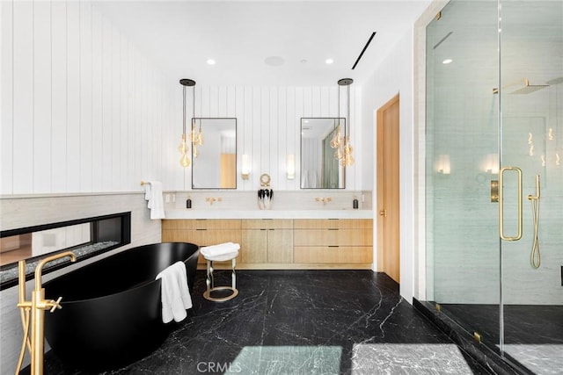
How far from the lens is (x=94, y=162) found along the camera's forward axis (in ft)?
7.72

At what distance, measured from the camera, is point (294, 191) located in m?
4.15

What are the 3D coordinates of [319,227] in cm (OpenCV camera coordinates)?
(56, 58, 364)

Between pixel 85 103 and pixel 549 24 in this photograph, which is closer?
pixel 549 24

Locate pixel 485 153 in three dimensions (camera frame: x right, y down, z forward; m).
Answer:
(1.61, -0.27, 1.98)

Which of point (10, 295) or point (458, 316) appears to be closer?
point (10, 295)

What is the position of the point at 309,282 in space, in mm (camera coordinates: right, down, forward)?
(363, 1243, 3279)

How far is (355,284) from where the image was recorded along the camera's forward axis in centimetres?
320

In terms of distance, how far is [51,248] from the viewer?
79.0 inches

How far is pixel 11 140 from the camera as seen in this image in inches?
63.9

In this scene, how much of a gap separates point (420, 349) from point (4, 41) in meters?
3.58

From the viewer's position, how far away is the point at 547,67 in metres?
1.73

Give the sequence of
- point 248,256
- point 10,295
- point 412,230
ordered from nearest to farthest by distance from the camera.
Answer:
point 10,295 → point 412,230 → point 248,256

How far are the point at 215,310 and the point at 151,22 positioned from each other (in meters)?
2.97

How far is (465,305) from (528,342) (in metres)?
0.43

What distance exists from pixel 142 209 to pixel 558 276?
394 cm

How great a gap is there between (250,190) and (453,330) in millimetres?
3078

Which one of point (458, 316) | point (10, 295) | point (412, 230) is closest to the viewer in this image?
point (10, 295)

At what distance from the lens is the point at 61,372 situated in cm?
169

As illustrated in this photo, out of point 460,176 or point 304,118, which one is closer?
point 460,176

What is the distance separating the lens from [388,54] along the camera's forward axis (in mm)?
3137

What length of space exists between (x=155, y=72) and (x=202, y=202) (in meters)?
2.01

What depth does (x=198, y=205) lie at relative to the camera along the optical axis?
13.6ft
